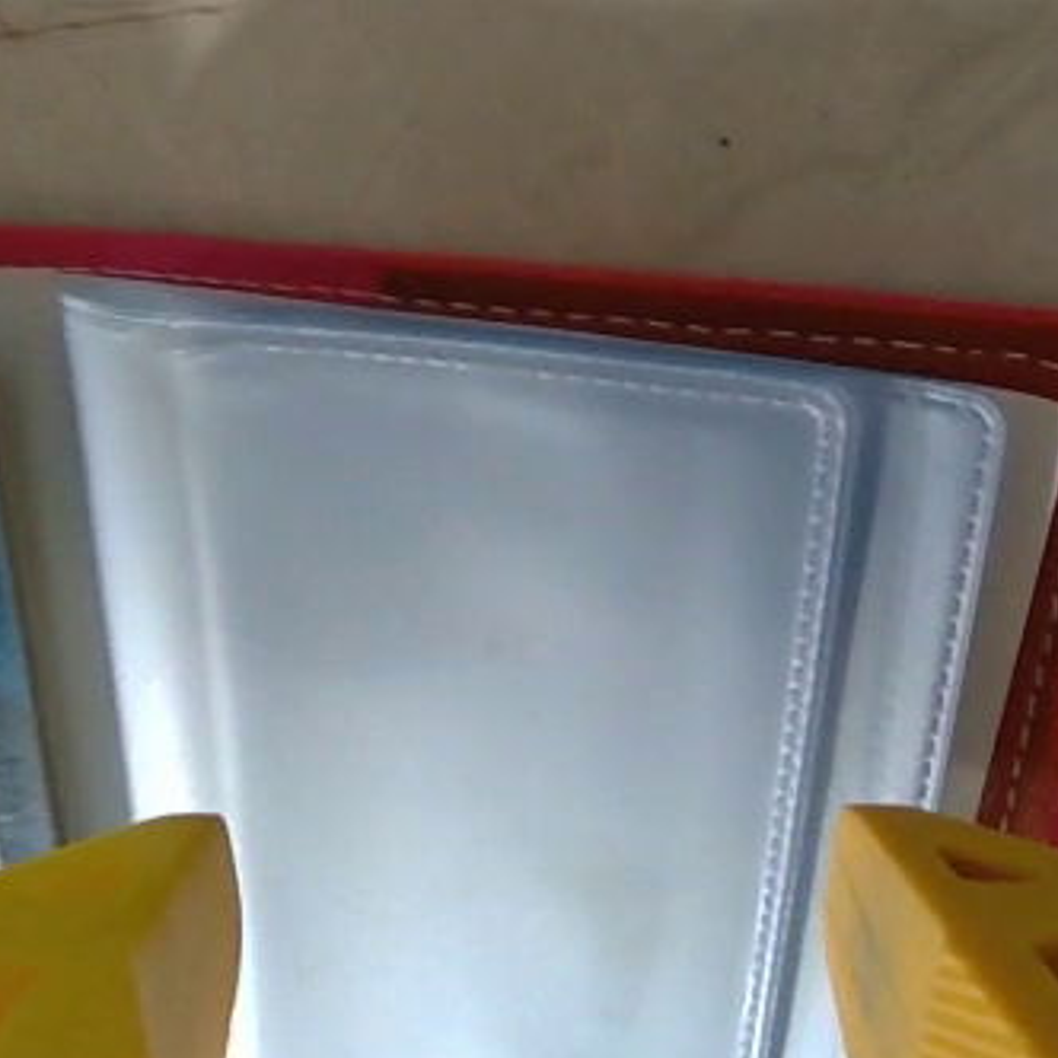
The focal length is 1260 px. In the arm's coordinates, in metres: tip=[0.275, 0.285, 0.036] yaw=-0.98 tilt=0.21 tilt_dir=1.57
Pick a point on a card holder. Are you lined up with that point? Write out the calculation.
Card holder: at (505, 626)
Going straight down, the gripper lands at: (555, 773)
Error right in the image: about -0.004 m
Error up in the image: about 0.014 m
Image right, in the arm's axes = (cos(yaw), sin(yaw)) = (cos(-0.98), sin(-0.98)) = (0.557, -0.830)
Image up, in the arm's axes = (-sin(yaw), cos(yaw)) = (0.830, 0.557)
Move = error right * image right + error up * image up = -0.004 * (0.557, -0.830) + 0.014 * (0.830, 0.557) = (0.009, 0.011) m
New position = tip + move = (0.275, 0.285) + (0.009, 0.011) = (0.284, 0.296) m
Distance to move = sqrt(0.009^2 + 0.011^2) = 0.014 m
Lined up (within 0.02 m)? 0.014 < 0.02, so yes
